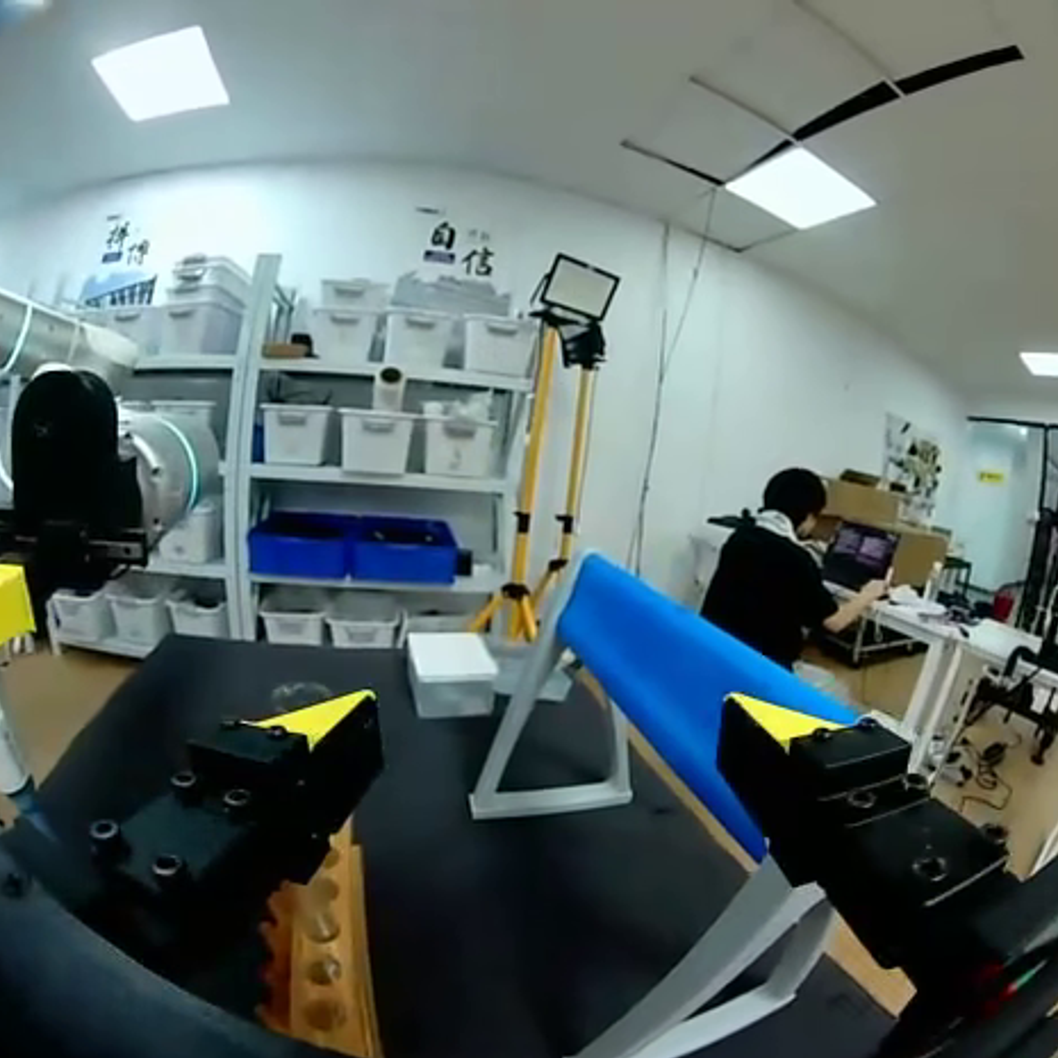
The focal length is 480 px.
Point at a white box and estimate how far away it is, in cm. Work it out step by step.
Position in the image: (449, 665)
Edge pixels: (410, 675), (497, 675)
Size in the image = 497 - 410 = 87 px
Actual size ≈ 10.8 cm
Distance = focal length · actual size / size in the image = 480 · 10.8 / 87 = 59.6 cm
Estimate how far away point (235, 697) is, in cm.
50.4
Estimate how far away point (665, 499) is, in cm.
276.3
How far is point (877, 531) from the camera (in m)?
1.746
